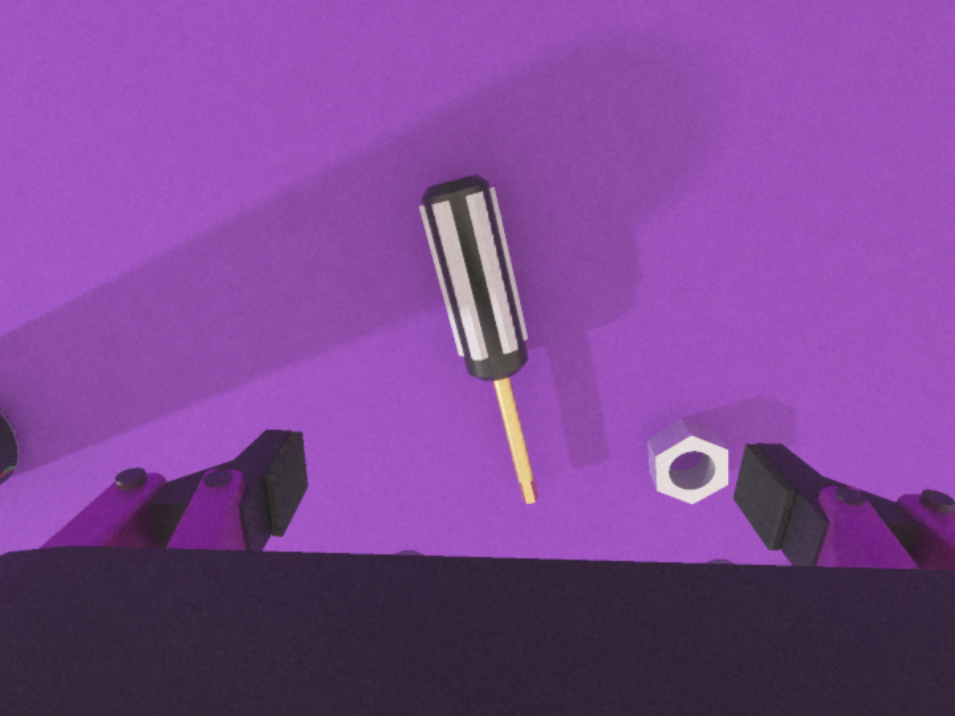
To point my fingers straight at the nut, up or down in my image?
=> down
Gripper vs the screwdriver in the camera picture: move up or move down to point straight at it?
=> up
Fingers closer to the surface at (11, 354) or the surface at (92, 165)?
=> surface at (92, 165)
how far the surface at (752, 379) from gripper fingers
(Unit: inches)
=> 5.0
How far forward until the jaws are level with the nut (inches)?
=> 3.1
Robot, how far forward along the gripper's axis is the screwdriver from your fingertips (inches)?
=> 2.7
